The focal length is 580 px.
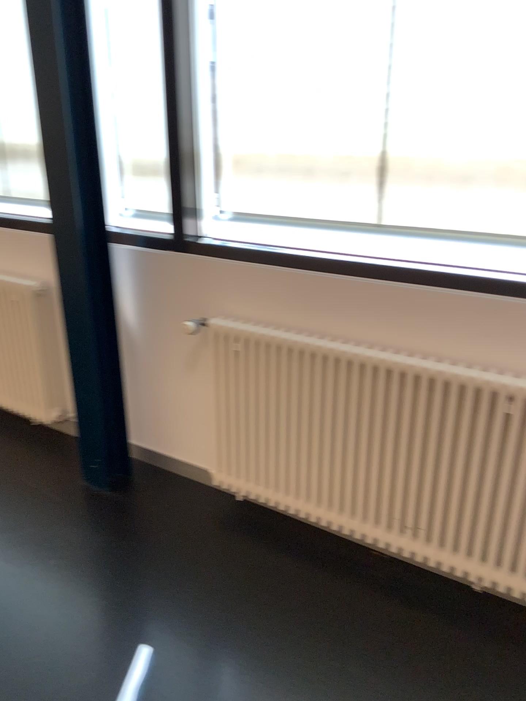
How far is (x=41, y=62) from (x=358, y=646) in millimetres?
2258

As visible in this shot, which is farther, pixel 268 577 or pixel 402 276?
pixel 268 577

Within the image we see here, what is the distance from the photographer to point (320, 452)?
212 centimetres

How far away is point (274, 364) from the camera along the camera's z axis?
6.90 ft

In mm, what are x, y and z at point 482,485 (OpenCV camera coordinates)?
(727, 468, 1917)

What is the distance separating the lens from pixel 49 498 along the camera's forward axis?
253 centimetres

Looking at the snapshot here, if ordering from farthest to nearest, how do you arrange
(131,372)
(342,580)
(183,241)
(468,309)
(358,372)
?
(131,372) → (183,241) → (342,580) → (358,372) → (468,309)

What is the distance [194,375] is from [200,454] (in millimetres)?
358

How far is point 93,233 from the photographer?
2.41 metres

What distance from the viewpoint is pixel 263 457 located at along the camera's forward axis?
2262mm

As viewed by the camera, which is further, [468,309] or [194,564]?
[194,564]

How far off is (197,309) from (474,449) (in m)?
1.14

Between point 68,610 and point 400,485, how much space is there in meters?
1.21

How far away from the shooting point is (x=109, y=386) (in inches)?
106

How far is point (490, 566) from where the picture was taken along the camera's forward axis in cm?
201

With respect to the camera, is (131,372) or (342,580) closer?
(342,580)

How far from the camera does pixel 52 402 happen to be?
9.25 feet

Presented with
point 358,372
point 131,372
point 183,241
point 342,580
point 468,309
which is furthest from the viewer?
point 131,372

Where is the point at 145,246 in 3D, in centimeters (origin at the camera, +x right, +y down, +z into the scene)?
(-48, -39, 238)

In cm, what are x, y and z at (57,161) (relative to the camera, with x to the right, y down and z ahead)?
(-79, -70, 224)

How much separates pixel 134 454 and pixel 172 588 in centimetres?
89

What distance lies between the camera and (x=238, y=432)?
228cm

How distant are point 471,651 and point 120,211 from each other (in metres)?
2.02
